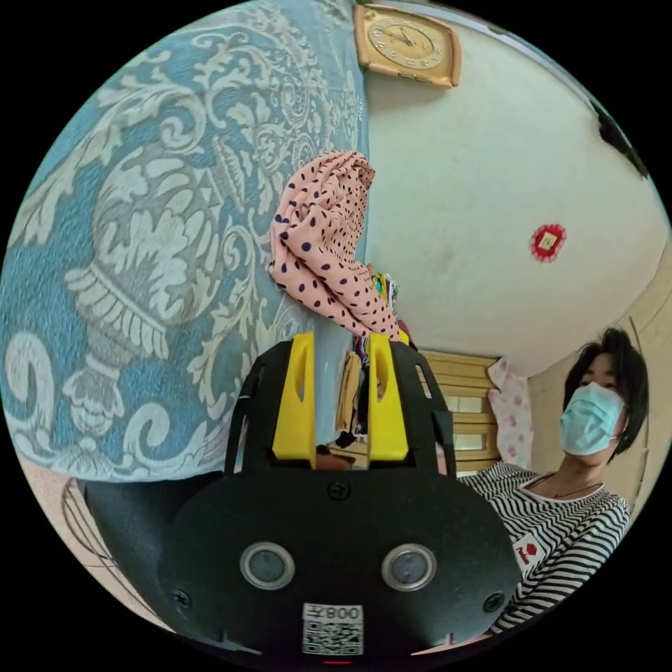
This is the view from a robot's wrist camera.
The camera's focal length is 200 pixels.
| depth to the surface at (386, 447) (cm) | 6.4 |
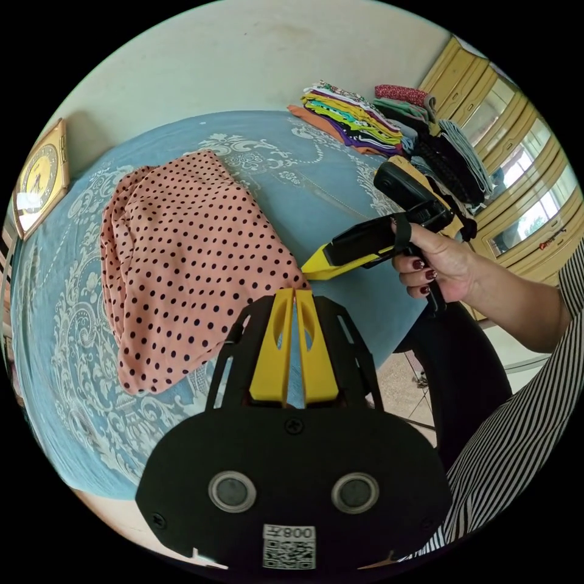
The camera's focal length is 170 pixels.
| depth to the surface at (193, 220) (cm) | 22.8 |
